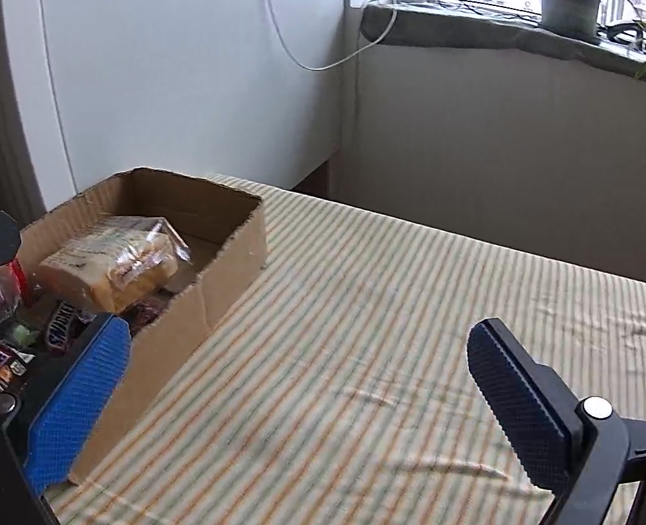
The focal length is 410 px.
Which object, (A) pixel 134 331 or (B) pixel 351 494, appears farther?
(A) pixel 134 331

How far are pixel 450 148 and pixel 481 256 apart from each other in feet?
1.464

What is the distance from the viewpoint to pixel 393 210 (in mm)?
886

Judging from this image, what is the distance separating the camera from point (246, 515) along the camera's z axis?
18.5cm

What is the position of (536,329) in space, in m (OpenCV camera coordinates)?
(0.172, 0.059, 0.297)

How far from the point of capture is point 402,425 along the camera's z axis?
0.237 meters

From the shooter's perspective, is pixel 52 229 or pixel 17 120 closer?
pixel 17 120

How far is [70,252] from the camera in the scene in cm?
27.1

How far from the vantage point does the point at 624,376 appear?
9.83 inches

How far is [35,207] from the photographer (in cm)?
30.4

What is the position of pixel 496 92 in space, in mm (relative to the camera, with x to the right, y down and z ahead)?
(321, -296, 646)

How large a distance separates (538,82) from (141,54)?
2.083 feet

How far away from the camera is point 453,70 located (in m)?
0.661

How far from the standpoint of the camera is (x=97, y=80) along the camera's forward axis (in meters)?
0.303

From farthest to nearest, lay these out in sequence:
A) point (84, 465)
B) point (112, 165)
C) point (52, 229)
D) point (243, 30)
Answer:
point (243, 30) > point (112, 165) > point (52, 229) > point (84, 465)

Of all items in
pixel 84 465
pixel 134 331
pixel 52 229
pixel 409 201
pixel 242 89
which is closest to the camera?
pixel 84 465

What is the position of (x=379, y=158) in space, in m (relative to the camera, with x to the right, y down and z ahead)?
(0.120, -0.218, 0.836)

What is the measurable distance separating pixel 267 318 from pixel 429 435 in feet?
0.482

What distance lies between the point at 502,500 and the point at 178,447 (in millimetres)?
190

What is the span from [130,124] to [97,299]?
0.709ft

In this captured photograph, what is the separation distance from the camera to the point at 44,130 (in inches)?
10.48

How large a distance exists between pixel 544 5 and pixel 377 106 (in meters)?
0.413

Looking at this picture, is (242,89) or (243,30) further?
(242,89)
